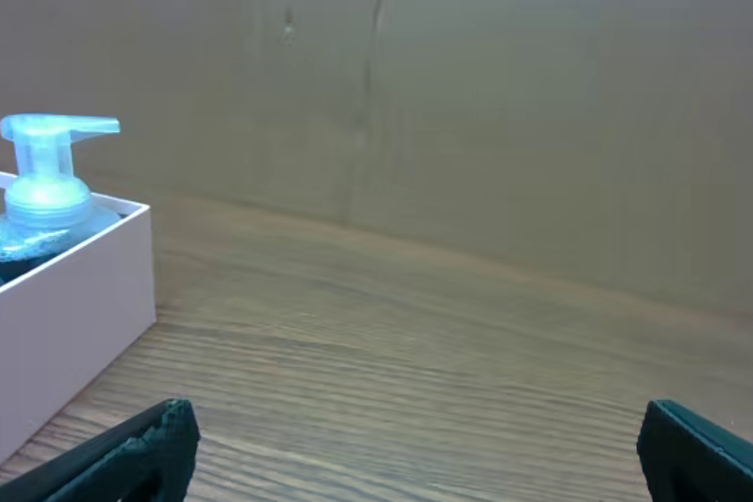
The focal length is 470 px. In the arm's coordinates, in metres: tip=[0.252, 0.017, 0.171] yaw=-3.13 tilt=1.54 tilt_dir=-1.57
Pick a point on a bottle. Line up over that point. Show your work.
Bottle: at (42, 194)
Going straight down, the gripper lands: below the image
Gap right in the image ≈ -0.212 m
Gap up in the image ≈ 0.188 m
Image right, in the arm's axes = (cos(yaw), sin(yaw)) = (cos(-3.13), sin(-3.13)) = (-1.000, -0.012)
Image up, in the arm's axes = (-sin(yaw), cos(yaw)) = (0.012, -1.000)
Move = gap right × image right + gap up × image up = -0.212 × (-1.000, -0.012) + 0.188 × (0.012, -1.000) = (0.214, -0.185) m
Target = tip + move = (0.252, 0.017) + (0.214, -0.185) = (0.466, -0.168) m
Distance to move = √(0.214² + (-0.185)²) = 0.283 m
Lined up before moving (within 0.02 m)? 0.283 ≥ 0.02, so no
